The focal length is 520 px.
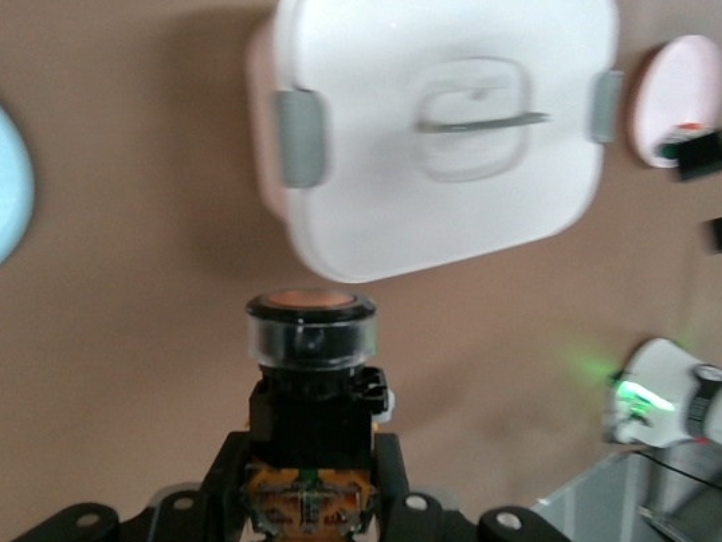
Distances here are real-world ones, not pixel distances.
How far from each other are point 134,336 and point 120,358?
27mm

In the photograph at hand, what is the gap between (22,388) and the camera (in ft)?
1.49

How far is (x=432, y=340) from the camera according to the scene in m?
0.70

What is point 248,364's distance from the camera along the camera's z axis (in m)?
0.57

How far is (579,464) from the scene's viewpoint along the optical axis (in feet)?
3.26

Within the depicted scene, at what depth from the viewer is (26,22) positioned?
0.39m

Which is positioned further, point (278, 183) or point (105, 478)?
point (105, 478)

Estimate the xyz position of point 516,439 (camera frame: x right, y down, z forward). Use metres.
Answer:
(0.257, 0.280, 0.863)

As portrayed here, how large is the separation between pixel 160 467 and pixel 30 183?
12.57 inches

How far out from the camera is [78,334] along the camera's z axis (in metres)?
0.47

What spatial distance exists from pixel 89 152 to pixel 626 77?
27.27 inches

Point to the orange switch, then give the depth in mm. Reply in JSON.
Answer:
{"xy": [312, 417], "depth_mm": 133}

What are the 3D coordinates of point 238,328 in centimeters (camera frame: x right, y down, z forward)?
(-13.0, 6.1, 54.7)

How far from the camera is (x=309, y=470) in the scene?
134 mm

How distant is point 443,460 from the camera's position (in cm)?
78.5

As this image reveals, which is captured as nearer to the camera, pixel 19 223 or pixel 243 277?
pixel 19 223

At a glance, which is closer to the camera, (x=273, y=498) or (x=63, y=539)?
(x=63, y=539)

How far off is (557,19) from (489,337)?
43.5cm
